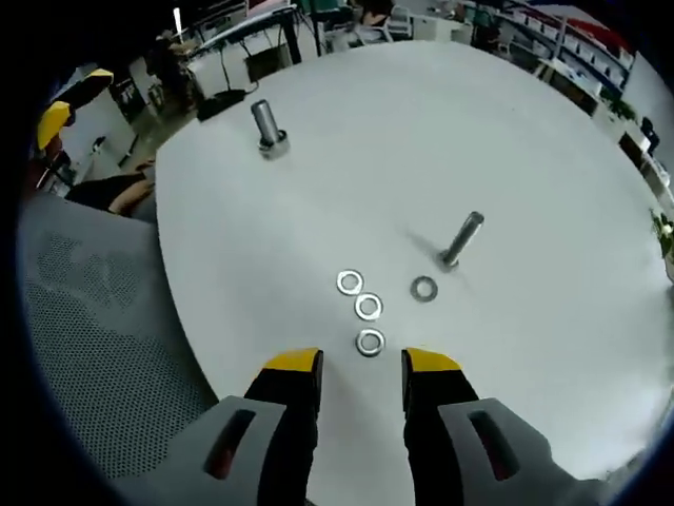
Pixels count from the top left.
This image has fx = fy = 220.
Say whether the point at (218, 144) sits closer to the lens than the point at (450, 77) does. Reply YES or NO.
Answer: YES
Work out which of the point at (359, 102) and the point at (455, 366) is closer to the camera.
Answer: The point at (455, 366)
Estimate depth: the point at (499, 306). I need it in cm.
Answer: ~13.7 cm
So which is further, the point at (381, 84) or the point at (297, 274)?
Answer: The point at (381, 84)
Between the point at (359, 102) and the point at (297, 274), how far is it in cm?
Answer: ~25.6 cm
